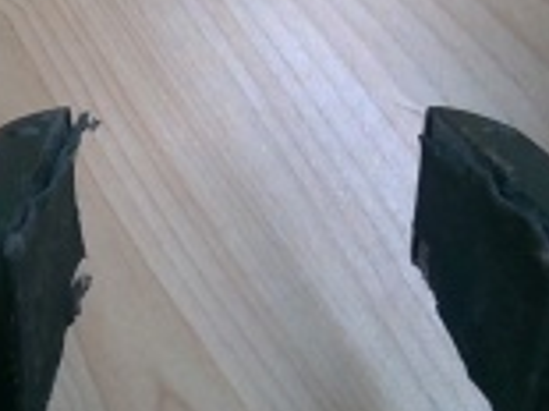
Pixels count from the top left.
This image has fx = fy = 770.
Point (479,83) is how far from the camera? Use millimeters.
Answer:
182 millimeters
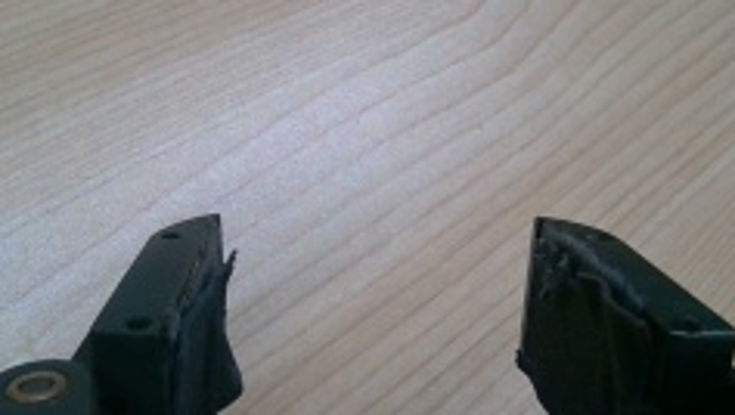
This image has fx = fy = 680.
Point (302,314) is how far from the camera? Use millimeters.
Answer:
143 millimeters
